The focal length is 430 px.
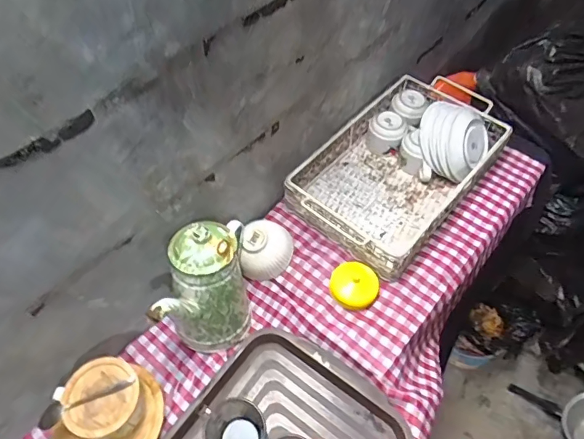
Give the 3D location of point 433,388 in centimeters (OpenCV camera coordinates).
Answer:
(23.3, 27.8, 71.5)

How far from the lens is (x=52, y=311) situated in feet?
1.779

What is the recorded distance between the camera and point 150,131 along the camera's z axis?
0.502 m

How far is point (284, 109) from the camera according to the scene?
0.709m

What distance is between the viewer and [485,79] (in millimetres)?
929

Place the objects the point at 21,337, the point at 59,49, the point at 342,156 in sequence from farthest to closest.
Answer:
the point at 342,156 > the point at 21,337 > the point at 59,49

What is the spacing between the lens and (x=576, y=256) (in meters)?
1.098

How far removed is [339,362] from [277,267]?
191 mm

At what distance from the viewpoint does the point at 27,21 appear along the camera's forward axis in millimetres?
337

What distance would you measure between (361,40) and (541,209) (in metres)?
0.620

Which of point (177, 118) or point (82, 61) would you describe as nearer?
point (82, 61)

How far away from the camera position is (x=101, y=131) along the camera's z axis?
1.466 feet

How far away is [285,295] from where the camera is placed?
2.489ft

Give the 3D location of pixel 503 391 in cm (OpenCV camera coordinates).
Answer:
(68.4, 55.7, 140.2)

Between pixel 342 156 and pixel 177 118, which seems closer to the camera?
pixel 177 118

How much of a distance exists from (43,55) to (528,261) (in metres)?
1.217

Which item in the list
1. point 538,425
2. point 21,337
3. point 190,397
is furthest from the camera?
point 538,425

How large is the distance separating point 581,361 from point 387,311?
3.387 ft

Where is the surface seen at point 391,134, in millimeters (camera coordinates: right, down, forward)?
(204, -174, 890)

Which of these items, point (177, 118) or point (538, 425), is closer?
point (177, 118)

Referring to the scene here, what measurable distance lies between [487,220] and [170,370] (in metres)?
0.642

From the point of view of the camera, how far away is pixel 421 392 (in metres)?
0.694

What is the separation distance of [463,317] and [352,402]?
92.1cm
